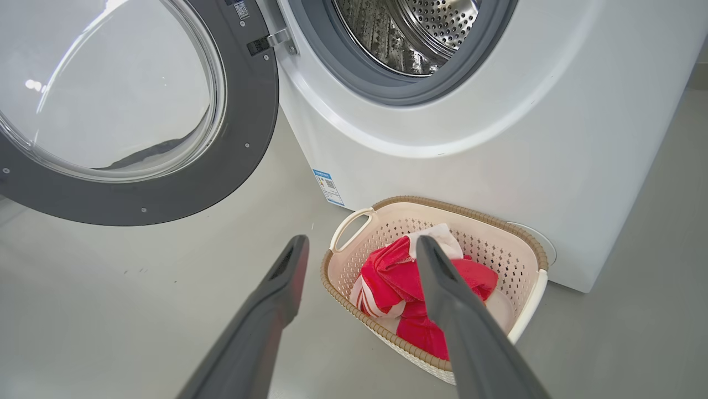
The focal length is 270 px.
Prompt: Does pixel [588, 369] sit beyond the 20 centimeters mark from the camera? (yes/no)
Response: Yes

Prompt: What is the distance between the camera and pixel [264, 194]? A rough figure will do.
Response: Roughly 103 centimeters

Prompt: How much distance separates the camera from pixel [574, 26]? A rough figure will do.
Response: Roughly 23 centimeters

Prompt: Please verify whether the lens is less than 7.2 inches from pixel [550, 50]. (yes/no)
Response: No

